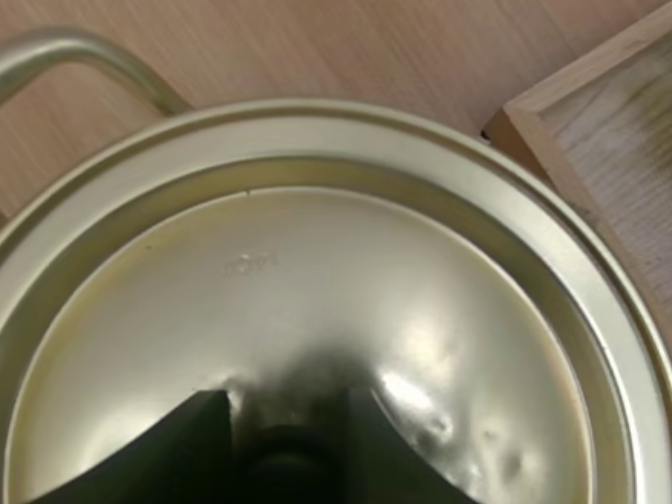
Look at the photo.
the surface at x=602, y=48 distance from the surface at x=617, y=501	14 centimeters.
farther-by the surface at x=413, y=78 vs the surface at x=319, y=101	8 centimeters.
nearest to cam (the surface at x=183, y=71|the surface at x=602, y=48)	The surface at x=602, y=48.
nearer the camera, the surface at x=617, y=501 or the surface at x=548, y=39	The surface at x=617, y=501.
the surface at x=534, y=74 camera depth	21 centimeters.
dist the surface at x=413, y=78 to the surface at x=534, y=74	4 centimeters.
